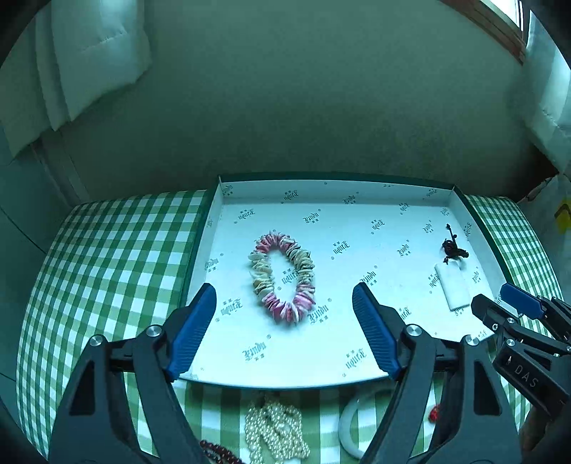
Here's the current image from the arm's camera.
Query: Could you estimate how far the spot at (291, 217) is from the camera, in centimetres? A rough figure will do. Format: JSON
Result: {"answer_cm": 24}
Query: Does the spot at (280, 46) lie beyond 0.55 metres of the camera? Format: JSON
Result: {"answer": false}
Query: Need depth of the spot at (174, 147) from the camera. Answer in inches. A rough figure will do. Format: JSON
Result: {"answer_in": 15}
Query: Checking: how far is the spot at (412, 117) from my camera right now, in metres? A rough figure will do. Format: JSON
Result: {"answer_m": 0.34}
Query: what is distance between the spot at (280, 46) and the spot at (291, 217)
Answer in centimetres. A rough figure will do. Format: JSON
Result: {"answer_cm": 27}
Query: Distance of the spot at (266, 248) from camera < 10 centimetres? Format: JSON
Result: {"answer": false}
